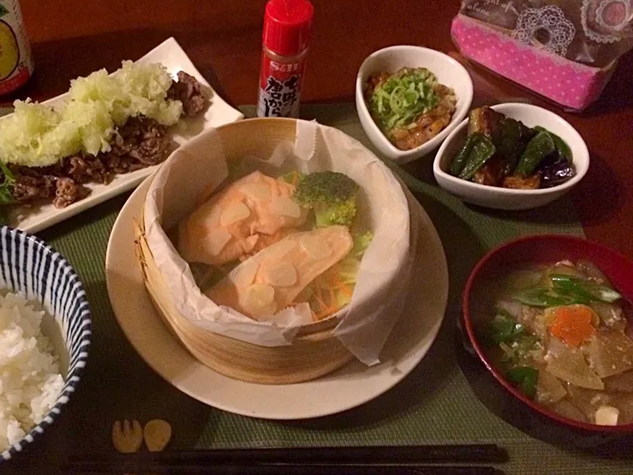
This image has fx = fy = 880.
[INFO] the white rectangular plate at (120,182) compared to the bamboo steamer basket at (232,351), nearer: bamboo steamer basket
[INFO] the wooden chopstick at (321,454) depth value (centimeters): 46.1
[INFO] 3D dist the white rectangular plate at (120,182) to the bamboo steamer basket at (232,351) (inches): 6.3
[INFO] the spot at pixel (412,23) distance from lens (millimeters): 675
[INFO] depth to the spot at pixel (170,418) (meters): 0.475
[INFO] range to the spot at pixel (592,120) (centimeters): 61.4
